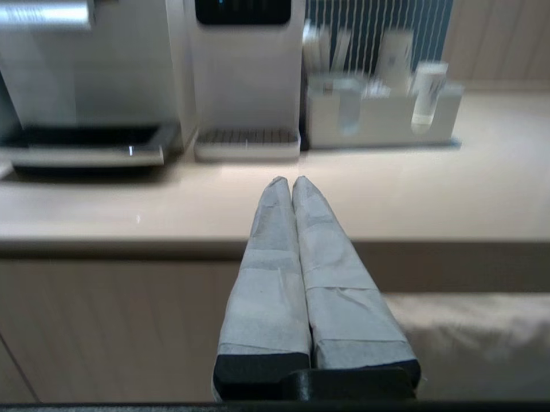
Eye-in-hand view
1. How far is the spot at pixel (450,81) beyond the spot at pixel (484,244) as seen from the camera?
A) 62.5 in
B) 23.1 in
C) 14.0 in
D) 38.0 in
B
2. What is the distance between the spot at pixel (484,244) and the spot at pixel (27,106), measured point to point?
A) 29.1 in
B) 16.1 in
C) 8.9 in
A
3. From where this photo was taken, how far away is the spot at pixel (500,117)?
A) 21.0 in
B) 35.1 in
B
